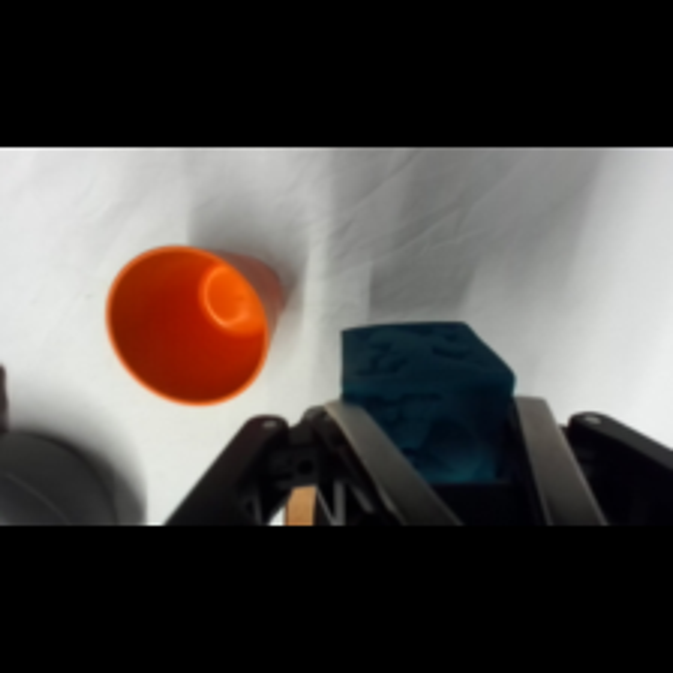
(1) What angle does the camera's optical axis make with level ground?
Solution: Approximately 74 deg.
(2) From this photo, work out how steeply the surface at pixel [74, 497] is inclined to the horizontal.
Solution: Approximately 72 deg.
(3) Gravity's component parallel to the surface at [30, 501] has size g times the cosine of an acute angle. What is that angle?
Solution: Approximately 35 deg.
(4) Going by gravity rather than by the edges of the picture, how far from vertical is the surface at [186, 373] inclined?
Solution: Approximately 8 deg.
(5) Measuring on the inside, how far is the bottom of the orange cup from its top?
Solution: Approximately 0.077 m.
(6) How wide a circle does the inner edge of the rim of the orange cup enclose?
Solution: Approximately 0.074 m.
